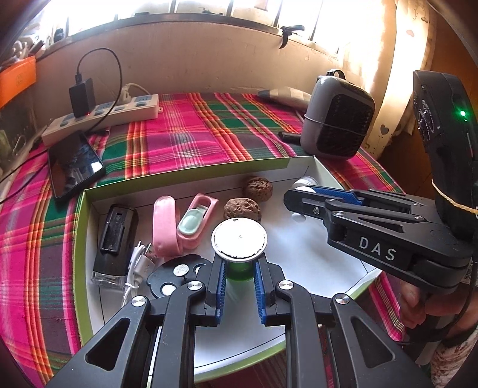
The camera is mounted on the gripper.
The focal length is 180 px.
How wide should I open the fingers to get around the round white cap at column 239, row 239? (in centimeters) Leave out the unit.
3.4
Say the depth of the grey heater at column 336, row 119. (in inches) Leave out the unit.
8.4
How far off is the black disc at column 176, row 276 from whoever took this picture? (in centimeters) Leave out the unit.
9.7
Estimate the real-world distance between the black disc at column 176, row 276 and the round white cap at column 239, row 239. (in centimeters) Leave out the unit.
4.4
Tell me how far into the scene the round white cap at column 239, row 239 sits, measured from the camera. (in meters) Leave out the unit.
0.108
